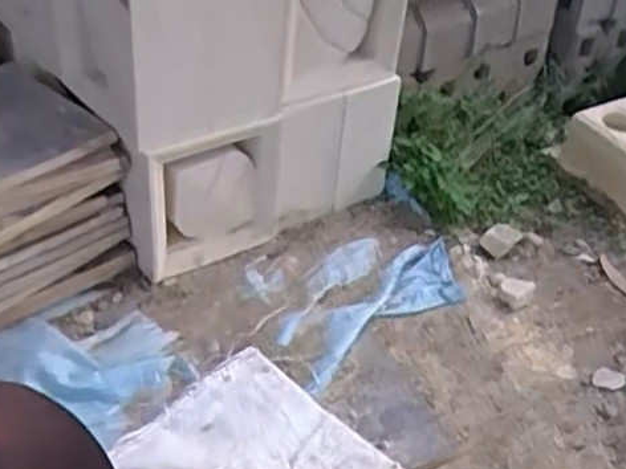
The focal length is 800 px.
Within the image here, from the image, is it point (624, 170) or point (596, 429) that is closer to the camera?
point (596, 429)

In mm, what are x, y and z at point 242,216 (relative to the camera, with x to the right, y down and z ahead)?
(-102, -25, 1151)

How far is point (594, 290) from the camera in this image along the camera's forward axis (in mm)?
1196

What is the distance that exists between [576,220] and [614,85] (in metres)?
0.48

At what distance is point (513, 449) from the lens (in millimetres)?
926

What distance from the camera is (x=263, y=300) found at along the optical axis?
3.549ft

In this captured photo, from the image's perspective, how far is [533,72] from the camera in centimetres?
152.4

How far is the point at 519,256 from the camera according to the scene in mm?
1244

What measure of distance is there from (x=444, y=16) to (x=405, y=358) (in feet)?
1.99

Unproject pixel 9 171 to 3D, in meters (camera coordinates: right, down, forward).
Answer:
(-0.331, -0.069, 0.876)

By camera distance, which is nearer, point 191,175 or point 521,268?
point 191,175

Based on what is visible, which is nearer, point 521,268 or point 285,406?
point 285,406

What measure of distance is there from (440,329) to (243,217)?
0.32 metres

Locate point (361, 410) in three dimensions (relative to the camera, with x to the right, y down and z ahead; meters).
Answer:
(0.057, 0.206, 0.933)

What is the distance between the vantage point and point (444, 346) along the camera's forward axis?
1.06m

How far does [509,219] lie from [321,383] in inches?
20.43

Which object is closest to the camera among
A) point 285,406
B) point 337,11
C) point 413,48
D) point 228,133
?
point 285,406

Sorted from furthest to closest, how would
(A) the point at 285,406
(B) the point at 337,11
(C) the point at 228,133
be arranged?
1. (B) the point at 337,11
2. (C) the point at 228,133
3. (A) the point at 285,406

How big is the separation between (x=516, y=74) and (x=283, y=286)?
0.68 metres

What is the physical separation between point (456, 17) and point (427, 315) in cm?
53.9

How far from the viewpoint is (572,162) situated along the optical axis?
1.48 meters

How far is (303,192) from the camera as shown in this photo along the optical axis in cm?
119.9

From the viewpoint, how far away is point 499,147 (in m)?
1.44
